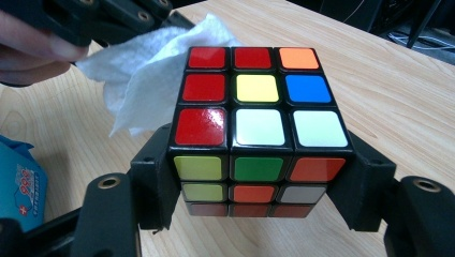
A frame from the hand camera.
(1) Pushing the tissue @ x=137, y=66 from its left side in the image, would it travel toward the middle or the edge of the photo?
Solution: the middle
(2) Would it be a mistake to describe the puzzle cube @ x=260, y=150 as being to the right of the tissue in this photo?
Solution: no
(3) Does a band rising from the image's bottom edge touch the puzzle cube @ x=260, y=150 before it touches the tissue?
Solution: yes
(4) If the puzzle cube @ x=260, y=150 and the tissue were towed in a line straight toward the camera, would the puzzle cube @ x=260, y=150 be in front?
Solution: yes
